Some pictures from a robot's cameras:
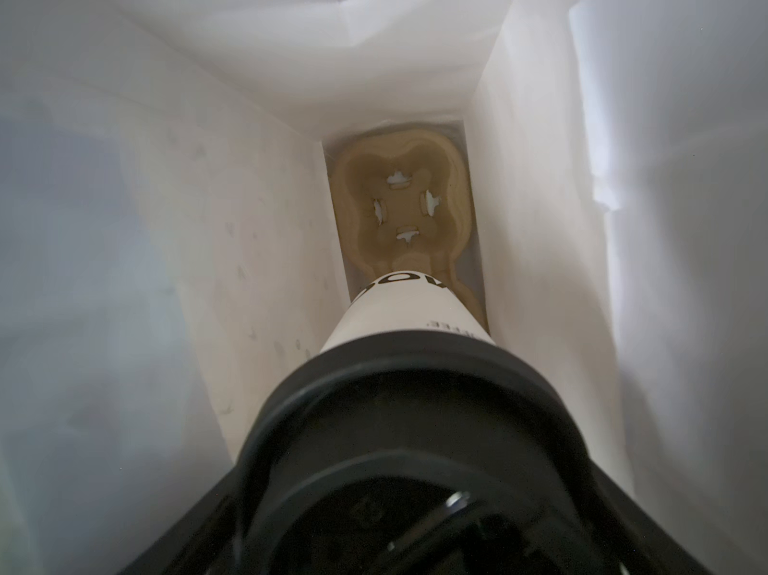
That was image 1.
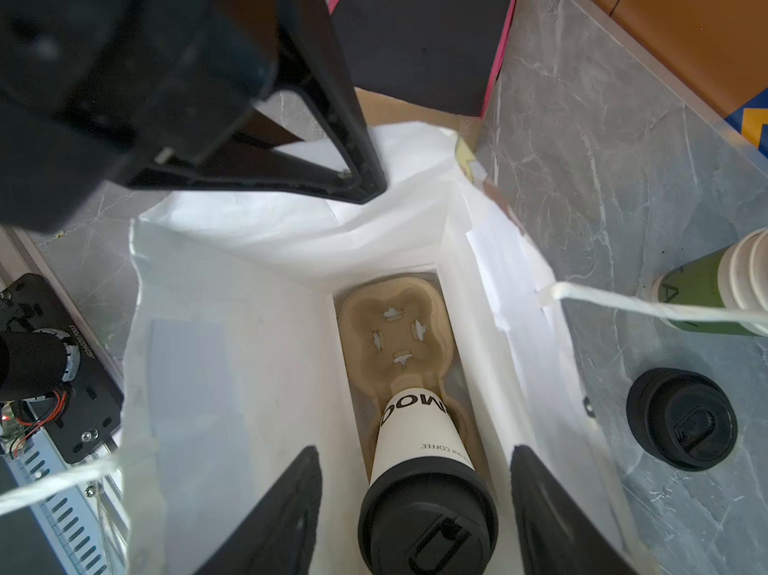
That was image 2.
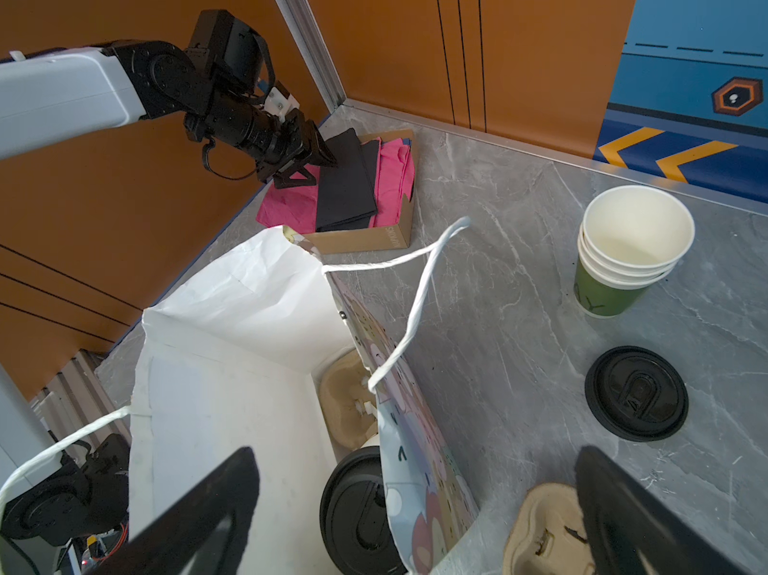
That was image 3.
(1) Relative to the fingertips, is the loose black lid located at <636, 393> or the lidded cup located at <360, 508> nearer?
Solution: lidded cup
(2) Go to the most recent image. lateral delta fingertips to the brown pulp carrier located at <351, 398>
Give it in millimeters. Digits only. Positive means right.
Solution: -87
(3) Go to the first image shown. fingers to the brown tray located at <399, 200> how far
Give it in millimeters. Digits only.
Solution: 180
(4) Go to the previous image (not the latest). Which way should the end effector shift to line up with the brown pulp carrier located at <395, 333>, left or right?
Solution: left
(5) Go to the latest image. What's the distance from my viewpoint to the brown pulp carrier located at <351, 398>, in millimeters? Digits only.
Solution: 416
